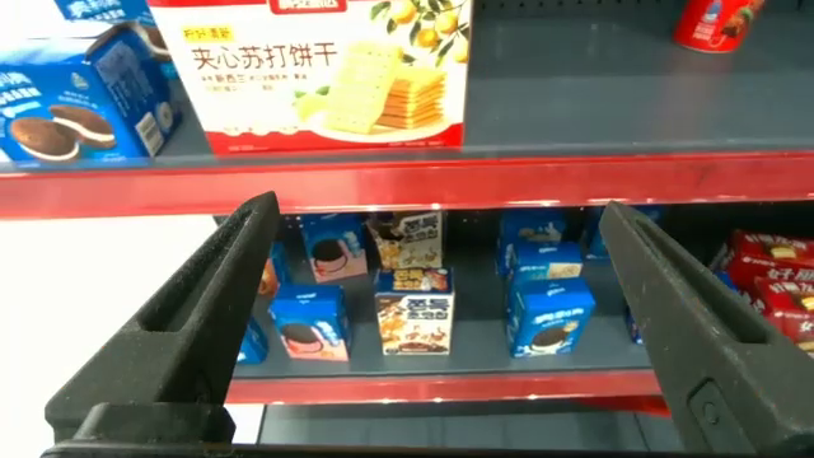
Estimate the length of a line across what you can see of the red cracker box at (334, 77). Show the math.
Actual span: about 19.5 cm
Endpoints: (181, 77), (466, 77)
Span in pixels = 466 - 181 = 285 px
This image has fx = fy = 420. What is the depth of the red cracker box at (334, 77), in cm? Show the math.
Distance from the camera = focal length * actual span / span in pixels = 420 * 19.5 / 285 = 28.7 cm
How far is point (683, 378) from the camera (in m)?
0.087
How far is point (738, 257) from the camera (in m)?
0.643
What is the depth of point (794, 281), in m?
0.621
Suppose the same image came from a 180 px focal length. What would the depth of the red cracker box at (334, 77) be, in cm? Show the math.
Distance from the camera = focal length * actual span / span in pixels = 180 * 19.5 / 285 = 12.3 cm
